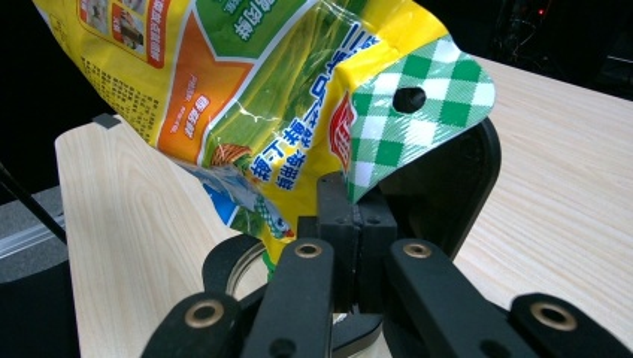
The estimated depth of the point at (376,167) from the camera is 3.3 inches.
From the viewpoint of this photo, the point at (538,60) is 64.1 inches away.
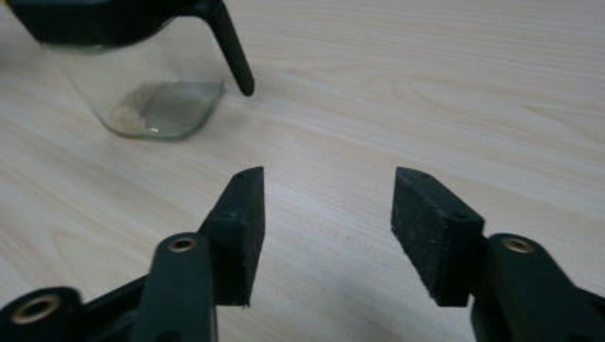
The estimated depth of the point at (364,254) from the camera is 5.4 inches.
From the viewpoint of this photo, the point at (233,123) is 8.2 inches away.
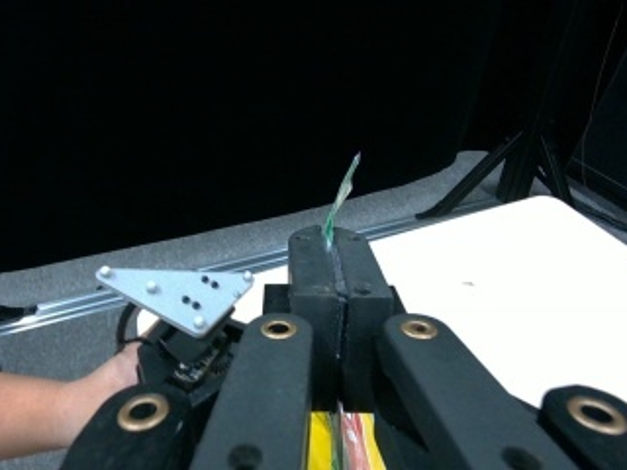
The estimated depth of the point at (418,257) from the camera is 21.6 inches.
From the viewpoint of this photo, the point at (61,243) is 47.8 inches away.
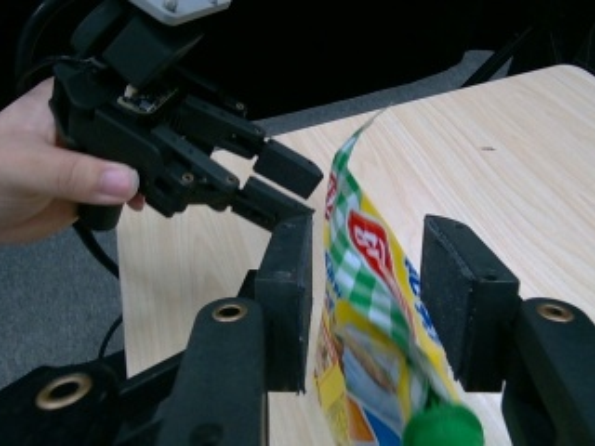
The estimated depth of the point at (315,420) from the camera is 10.3 inches.
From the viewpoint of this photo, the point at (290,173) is 9.7 inches away.
